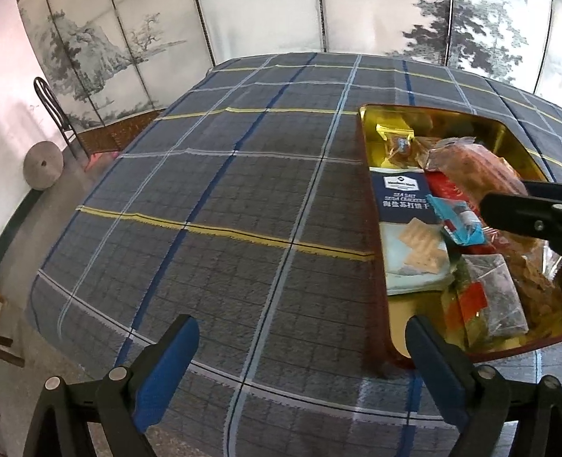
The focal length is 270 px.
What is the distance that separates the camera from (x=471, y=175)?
0.113 meters

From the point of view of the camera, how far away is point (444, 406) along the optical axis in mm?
58

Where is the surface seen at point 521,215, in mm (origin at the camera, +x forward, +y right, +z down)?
(83, 107, -8)

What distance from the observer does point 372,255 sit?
18.7 centimetres

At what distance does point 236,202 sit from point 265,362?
5.70 inches

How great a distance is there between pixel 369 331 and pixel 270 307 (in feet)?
0.223

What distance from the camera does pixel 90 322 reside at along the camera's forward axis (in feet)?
0.611

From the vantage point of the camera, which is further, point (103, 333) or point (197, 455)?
point (103, 333)

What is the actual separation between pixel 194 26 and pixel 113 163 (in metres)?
0.946

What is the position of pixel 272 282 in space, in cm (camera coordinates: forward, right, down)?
(18.7, -0.6, 3.8)

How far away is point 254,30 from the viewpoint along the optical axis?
0.877 meters

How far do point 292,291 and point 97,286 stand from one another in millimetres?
191

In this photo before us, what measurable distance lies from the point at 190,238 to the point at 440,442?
24.3cm

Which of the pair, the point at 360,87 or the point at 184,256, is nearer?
the point at 184,256

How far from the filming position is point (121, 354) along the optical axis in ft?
0.540

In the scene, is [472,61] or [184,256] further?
[472,61]

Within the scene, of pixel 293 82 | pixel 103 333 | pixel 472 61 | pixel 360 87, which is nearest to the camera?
pixel 103 333

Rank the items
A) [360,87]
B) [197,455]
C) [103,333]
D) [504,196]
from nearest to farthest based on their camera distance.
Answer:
1. [504,196]
2. [197,455]
3. [103,333]
4. [360,87]

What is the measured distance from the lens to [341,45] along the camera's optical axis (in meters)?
0.871

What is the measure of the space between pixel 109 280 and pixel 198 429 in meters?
0.159

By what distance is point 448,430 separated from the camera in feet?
0.324

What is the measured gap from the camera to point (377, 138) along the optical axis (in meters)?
0.256

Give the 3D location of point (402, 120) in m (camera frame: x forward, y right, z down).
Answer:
(0.241, 0.124, -0.114)
